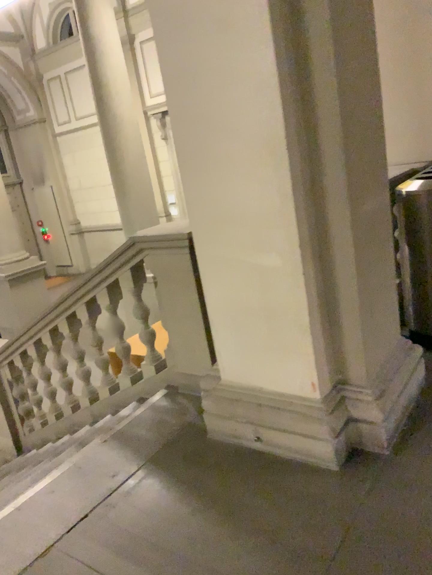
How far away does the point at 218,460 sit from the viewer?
225 centimetres

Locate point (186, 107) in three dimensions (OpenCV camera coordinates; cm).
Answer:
(-12, -73, 202)

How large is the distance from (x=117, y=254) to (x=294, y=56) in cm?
171

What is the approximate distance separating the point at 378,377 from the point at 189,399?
1.16 metres

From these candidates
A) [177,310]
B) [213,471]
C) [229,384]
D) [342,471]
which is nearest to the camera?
[342,471]

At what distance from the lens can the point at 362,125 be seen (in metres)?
2.02

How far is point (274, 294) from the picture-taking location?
2062 millimetres

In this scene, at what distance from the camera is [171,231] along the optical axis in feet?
8.71

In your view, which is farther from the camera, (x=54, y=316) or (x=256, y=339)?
(x=54, y=316)

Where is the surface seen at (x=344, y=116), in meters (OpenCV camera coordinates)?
(0.51, -0.64, 1.88)

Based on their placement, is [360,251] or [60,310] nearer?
[360,251]

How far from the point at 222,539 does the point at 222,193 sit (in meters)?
1.37

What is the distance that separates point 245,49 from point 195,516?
183 centimetres

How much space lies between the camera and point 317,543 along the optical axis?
1693 millimetres

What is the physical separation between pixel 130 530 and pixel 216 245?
1233 mm

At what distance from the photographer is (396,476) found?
1945 millimetres

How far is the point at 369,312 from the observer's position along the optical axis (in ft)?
6.86

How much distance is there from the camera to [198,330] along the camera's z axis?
8.96 ft

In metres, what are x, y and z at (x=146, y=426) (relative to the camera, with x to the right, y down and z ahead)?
(-0.38, 0.80, 2.63)

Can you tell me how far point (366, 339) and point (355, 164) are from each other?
29.5 inches

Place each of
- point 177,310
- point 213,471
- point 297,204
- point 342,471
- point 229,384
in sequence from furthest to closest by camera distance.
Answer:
1. point 177,310
2. point 229,384
3. point 213,471
4. point 342,471
5. point 297,204

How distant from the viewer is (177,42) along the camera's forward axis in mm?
1951
